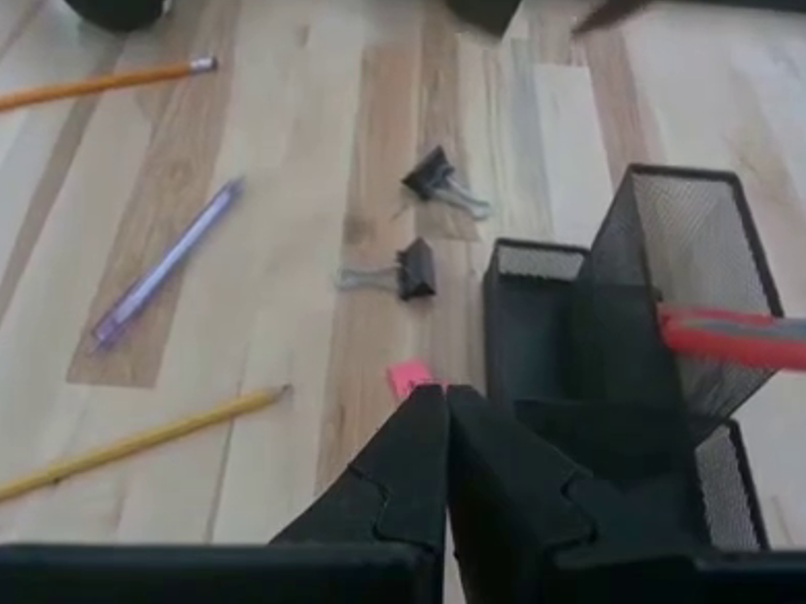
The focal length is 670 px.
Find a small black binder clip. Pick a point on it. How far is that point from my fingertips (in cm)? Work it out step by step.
Where the fingertips would meet: pixel (446, 409), depth ≈ 10.9 cm
Small black binder clip: pixel (408, 278), depth ≈ 38.7 cm
Ahead = object depth - fingertip depth = 38.7 - 10.9 = 27.8 cm
Right of the fingertips ≈ 0.5 cm
Down from the fingertips ≈ -2.8 cm
Distance = √(ahead² + right² + down²) = √(27.8² + 0.5² + (-2.8)²) = 27.9 cm
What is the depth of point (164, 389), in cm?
34.5
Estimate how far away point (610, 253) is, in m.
0.337
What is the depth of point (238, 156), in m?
0.443
